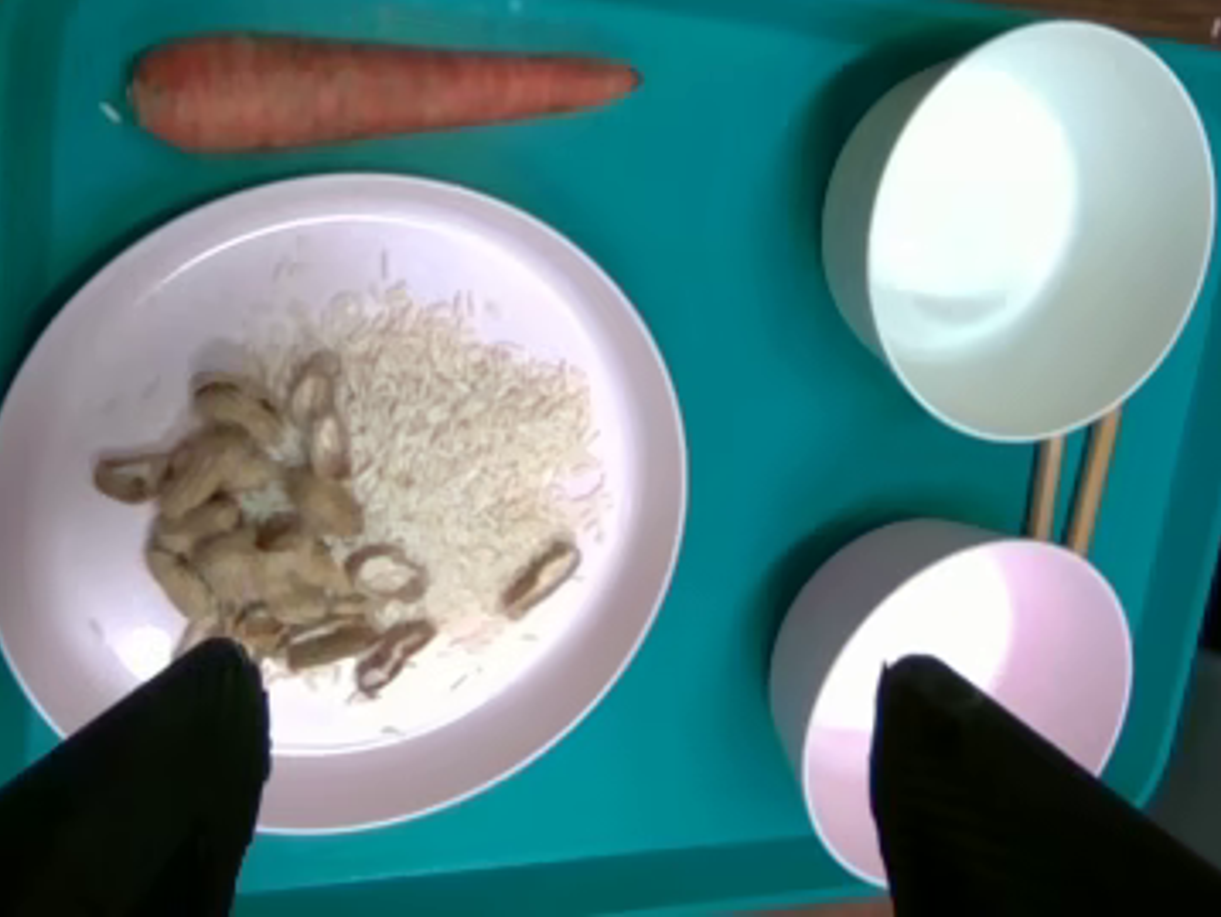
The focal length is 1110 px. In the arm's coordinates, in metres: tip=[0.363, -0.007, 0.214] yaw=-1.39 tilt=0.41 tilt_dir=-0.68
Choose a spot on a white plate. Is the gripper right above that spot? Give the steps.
White plate: at (322, 236)
Where the gripper would land: (322, 284)
Error right in the picture ≈ 0.000 m
Error up in the picture ≈ 0.013 m
Picture right, in the arm's axes = (cos(yaw), sin(yaw)) = (cos(-1.39), sin(-1.39)) = (0.180, -0.984)
Picture up, in the arm's axes = (-sin(yaw), cos(yaw)) = (0.984, 0.180)
Move = error right × picture right + error up × picture up = 0.000 × (0.180, -0.984) + 0.013 × (0.984, 0.180) = (0.013, 0.002) m
Target = tip + move = (0.363, -0.007) + (0.013, 0.002) = (0.376, -0.005) m
Length of the move = √(0.013² + 0.002²) = 0.013 m
Lined up (within 0.02 m)? 0.013 < 0.02, so yes
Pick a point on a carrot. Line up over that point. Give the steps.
Carrot: at (233, 93)
Where the gripper would land: (322, 284)
Error right in the picture ≈ -0.020 m
Error up in the picture ≈ 0.049 m
Picture right, in the arm's axes = (cos(yaw), sin(yaw)) = (cos(-1.39), sin(-1.39)) = (0.180, -0.984)
Picture up, in the arm's axes = (-sin(yaw), cos(yaw)) = (0.984, 0.180)
Move = error right × picture right + error up × picture up = -0.020 × (0.180, -0.984) + 0.049 × (0.984, 0.180) = (0.045, 0.028) m
Target = tip + move = (0.363, -0.007) + (0.045, 0.028) = (0.408, 0.021) m
Length of the move = √(0.045² + 0.028²) = 0.053 m
Lined up before moving (within 0.02 m)? 0.053 ≥ 0.02, so no
